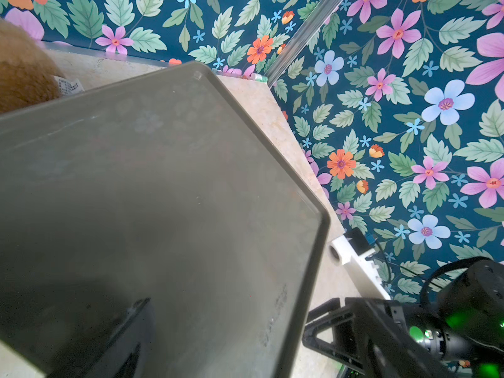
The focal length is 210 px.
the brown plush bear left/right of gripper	left
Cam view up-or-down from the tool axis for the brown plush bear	up
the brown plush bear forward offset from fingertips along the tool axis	13.1 centimeters
